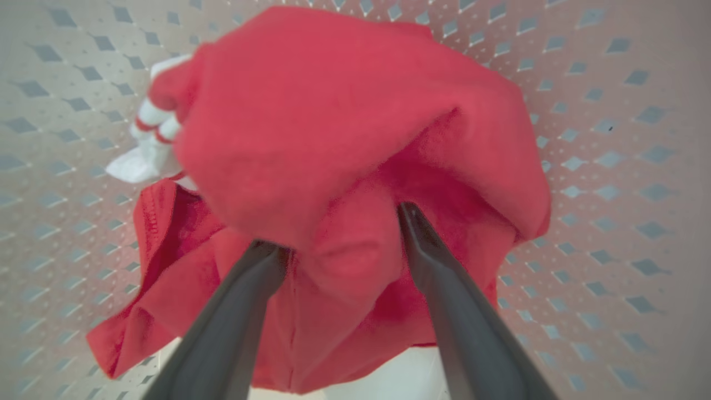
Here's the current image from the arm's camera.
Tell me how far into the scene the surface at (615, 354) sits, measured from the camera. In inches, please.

It's about 3.2in away.

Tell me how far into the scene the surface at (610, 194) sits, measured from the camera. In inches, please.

It's about 3.5in away.

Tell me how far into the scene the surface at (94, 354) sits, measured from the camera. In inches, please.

It's about 5.2in away.

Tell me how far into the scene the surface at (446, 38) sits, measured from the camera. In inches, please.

It's about 4.6in away.

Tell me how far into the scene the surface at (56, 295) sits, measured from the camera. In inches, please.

It's about 4.5in away.

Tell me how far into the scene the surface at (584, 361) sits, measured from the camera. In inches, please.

It's about 3.6in away.

